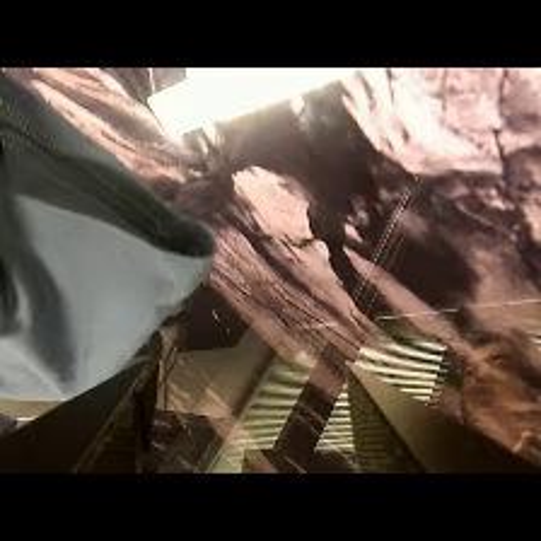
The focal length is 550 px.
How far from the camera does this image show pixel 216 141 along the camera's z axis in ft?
0.651

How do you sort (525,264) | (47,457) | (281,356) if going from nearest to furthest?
(47,457) < (525,264) < (281,356)

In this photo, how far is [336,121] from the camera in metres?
0.173

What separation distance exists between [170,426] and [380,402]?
0.791ft

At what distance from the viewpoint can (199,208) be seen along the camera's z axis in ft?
0.734

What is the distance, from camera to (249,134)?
19.0 centimetres

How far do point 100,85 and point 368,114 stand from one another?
101mm

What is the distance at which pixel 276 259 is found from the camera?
22.2cm

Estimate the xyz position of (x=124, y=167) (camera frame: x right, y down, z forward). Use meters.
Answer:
(-0.046, -0.055, 0.229)

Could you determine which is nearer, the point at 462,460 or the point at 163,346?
the point at 462,460

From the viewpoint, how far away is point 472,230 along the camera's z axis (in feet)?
0.574

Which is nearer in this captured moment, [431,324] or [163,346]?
[431,324]

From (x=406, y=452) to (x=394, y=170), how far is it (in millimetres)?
92

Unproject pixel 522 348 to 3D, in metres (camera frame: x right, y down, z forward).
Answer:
(0.101, 0.017, 0.195)

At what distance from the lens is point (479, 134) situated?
0.156 metres

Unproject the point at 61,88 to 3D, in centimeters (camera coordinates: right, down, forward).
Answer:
(-6.7, -8.2, 21.5)

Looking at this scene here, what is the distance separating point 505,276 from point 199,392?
0.600 feet

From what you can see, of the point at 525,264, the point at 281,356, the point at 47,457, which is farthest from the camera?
the point at 281,356

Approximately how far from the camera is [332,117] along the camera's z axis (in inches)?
6.79

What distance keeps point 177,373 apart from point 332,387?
95 mm

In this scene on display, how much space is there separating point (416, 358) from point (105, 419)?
14.3 centimetres

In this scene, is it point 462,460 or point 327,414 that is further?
point 327,414

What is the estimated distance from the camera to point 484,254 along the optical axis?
0.179 m
